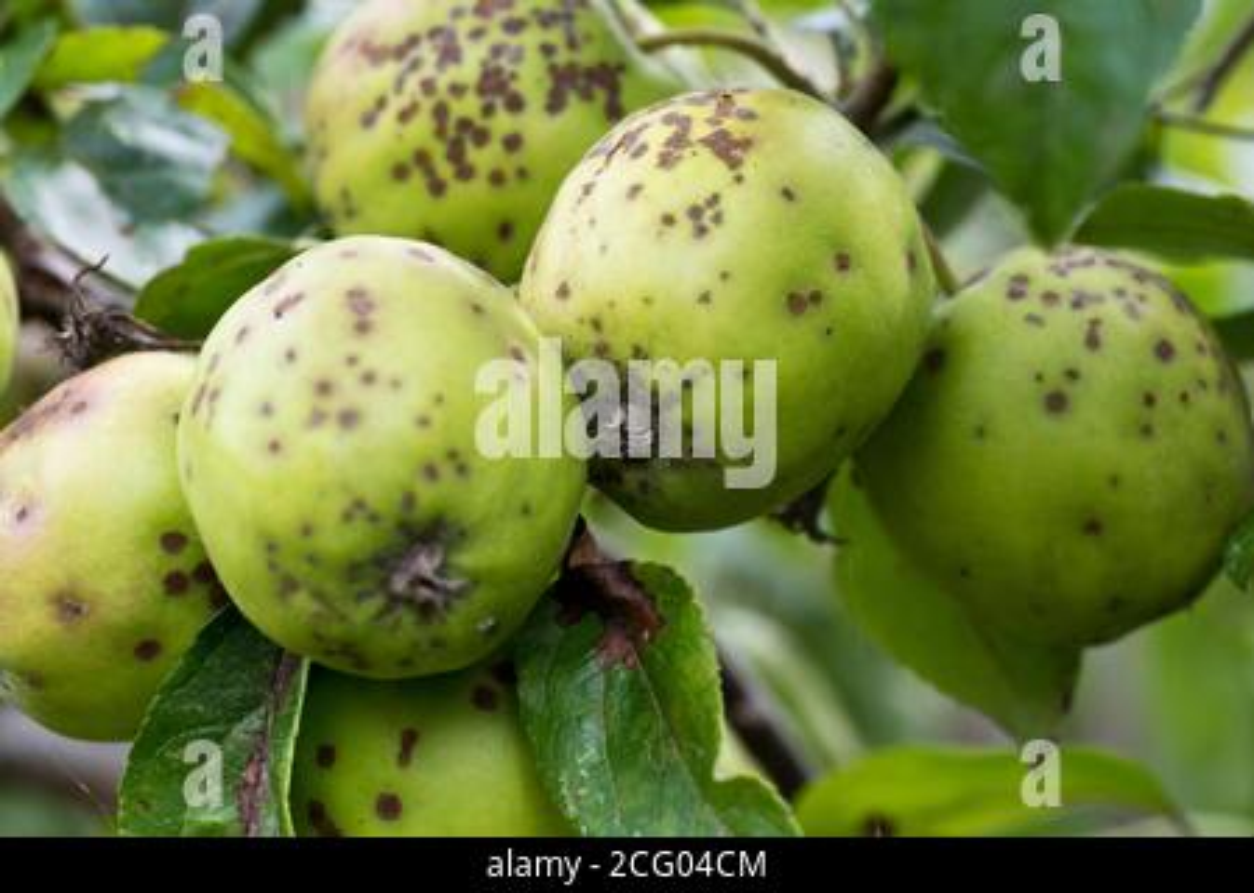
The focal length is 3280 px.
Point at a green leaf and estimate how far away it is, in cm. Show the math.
Position in the image: (976, 793)
Opposite edges: (800, 799), (1163, 791)
Span in pixels = √((1163 − 800)² + (799 − 791)²) = 363 px
Actual span ≈ 6.7 cm
Depth = focal length × actual span / span in pixels = 3280 × 6.7 / 363 = 60.5 cm
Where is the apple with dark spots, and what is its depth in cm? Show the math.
Position in the image: (738, 286)
Opposite edges: (721, 90), (755, 514)
Span in pixels = √((755 − 721)² + (514 − 90)²) = 425 px
Actual span ≈ 5.9 cm
Depth = focal length × actual span / span in pixels = 3280 × 5.9 / 425 = 45.5 cm
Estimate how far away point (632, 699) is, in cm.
45.9
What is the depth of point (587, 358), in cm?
45.1
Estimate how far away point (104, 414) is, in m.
0.456
